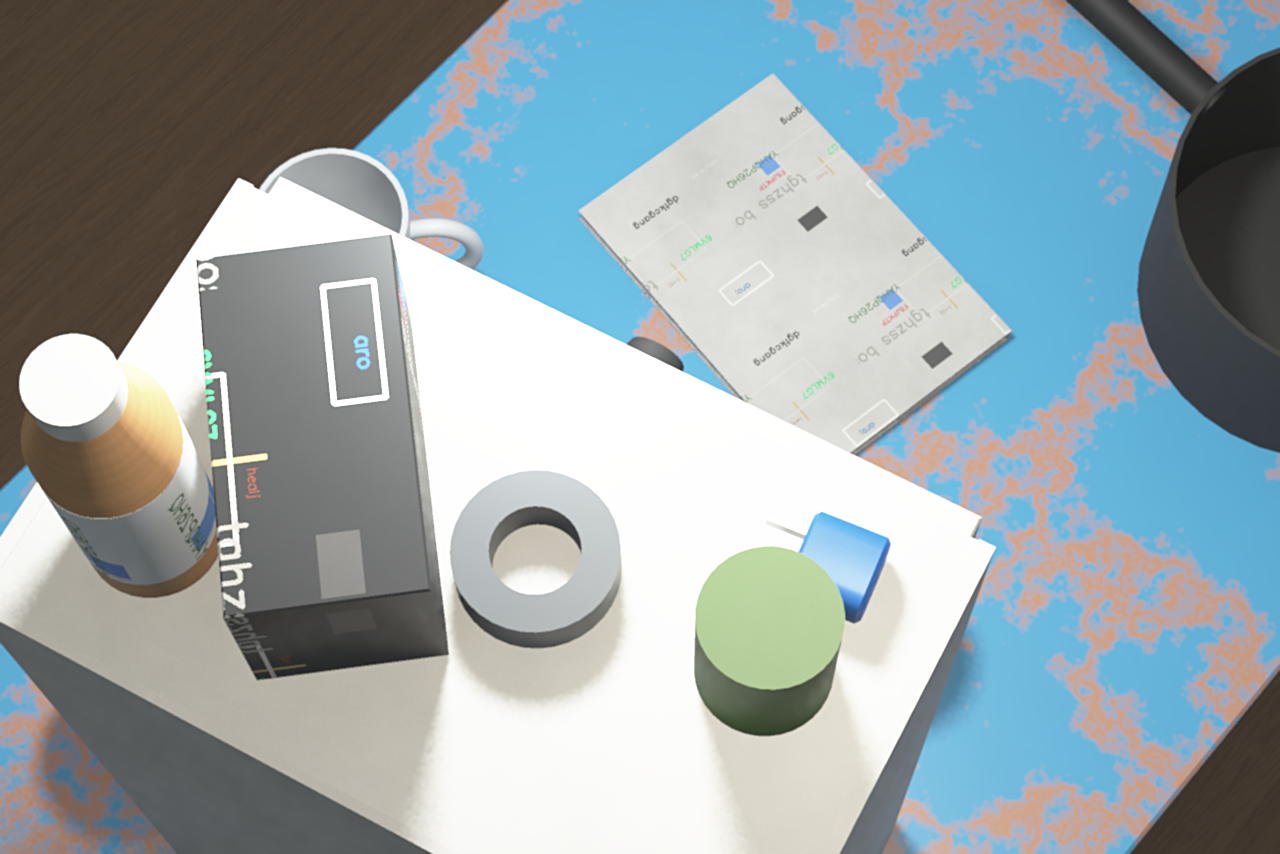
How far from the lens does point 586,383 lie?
2.979 ft

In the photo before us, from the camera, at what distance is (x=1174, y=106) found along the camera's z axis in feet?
4.773

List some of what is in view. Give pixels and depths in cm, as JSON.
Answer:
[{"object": "bottle", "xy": [117, 467], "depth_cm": 78.3}, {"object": "plug", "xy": [843, 556], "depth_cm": 86.2}]

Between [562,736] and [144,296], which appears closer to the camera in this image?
[562,736]

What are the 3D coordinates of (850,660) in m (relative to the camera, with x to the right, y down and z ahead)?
(0.073, 0.080, 0.868)

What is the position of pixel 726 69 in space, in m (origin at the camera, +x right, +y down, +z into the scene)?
(0.050, -0.208, 1.467)

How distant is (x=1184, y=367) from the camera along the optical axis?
136.1 cm

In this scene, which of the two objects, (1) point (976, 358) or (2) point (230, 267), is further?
(1) point (976, 358)

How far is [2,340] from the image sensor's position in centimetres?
221.7

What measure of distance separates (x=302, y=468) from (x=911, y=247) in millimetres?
656

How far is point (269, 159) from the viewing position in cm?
228.2

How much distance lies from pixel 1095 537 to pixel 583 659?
55.5 centimetres

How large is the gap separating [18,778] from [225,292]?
0.555 meters

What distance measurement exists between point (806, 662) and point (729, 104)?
69.0 cm

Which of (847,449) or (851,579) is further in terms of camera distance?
(847,449)

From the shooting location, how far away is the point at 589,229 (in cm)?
142.8

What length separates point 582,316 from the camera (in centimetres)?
140.9

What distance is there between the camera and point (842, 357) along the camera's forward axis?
4.548 ft
